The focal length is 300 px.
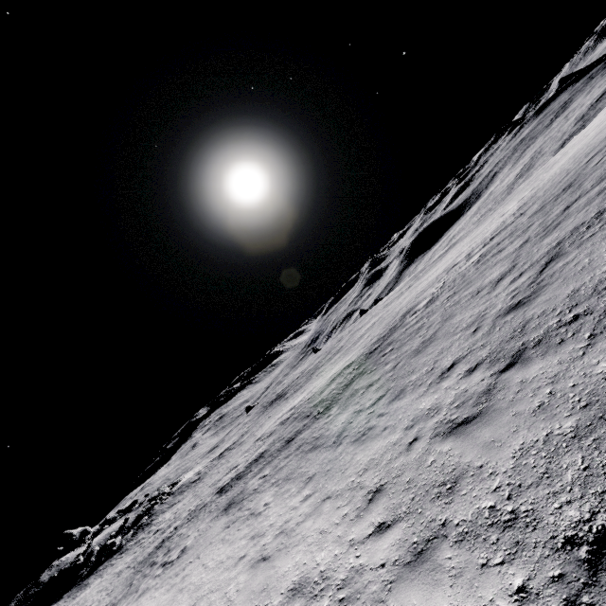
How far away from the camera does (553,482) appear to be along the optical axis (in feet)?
12.1

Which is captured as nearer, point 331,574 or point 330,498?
point 331,574

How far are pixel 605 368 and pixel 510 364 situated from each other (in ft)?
6.48

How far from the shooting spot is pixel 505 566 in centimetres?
335

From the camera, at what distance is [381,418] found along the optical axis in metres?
9.37

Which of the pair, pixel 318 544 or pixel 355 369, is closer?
pixel 318 544

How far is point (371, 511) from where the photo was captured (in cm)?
599

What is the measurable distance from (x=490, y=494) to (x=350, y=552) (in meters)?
2.73

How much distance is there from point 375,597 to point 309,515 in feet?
12.8

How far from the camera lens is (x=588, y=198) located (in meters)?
9.77

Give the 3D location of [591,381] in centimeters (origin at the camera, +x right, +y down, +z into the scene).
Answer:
(419, 113, 440)

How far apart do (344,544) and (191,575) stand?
7515 mm

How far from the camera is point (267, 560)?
23.6 ft

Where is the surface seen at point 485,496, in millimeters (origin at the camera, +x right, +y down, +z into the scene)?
(2564, 2724, 4262)

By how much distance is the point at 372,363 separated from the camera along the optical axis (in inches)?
631

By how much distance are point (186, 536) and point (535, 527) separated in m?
18.4

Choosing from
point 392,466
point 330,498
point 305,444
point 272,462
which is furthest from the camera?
point 272,462

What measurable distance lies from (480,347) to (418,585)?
570 centimetres

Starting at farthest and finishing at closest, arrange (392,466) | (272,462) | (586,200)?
(272,462)
(586,200)
(392,466)

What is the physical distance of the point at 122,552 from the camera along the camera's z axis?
92.1 ft

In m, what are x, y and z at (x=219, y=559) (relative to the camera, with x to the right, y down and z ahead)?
(-2.60, 7.96, 9.41)

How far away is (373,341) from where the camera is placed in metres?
21.0

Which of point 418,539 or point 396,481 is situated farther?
point 396,481
